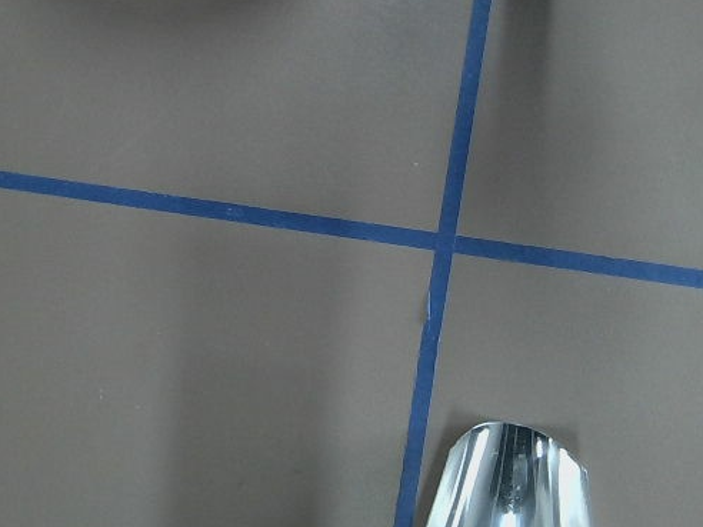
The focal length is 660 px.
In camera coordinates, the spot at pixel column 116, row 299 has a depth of 14.9 inches.
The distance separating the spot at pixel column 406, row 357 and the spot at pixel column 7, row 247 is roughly 9.4 inches.
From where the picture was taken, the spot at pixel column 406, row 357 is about 14.5 inches away.
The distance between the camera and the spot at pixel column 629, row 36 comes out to 14.4 inches.
